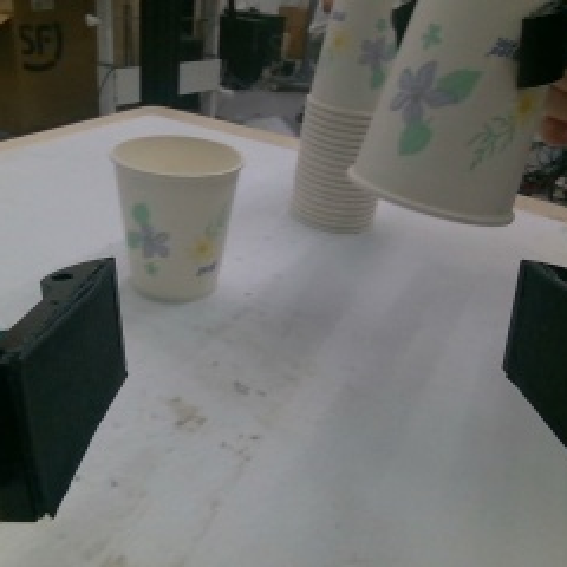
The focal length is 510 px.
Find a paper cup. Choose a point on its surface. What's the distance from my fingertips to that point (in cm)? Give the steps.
Where the fingertips would meet: pixel (313, 317), depth ≈ 11.4 cm
Paper cup: pixel (440, 159), depth ≈ 18.8 cm
Ahead = object depth − fingertip depth = 18.8 − 11.4 = 7.4 cm
Right of the fingertips ≈ 5.3 cm
Down from the fingertips ≈ -5.3 cm
Straight-line distance = √(ahead² + right² + down²) = √(7.4² + 5.3² + (-5.3)²) = 10.5 cm
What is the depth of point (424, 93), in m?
0.186
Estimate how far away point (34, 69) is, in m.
2.279
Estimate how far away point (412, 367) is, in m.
0.277
